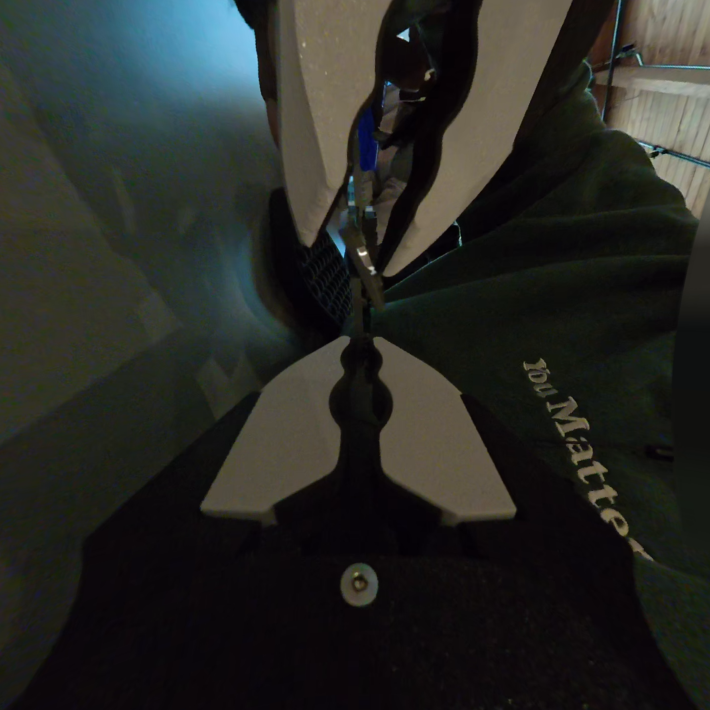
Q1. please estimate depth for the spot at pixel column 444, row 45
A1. approx. 9.7 centimeters

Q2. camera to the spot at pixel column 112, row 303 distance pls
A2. approx. 13.0 centimeters

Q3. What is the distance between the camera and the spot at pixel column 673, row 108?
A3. approx. 298.4 centimeters

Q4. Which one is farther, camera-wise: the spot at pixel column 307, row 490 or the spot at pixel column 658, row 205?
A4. the spot at pixel column 658, row 205

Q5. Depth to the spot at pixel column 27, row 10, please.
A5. approx. 12.3 centimeters

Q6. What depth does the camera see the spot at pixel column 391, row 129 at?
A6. approx. 42.8 centimeters

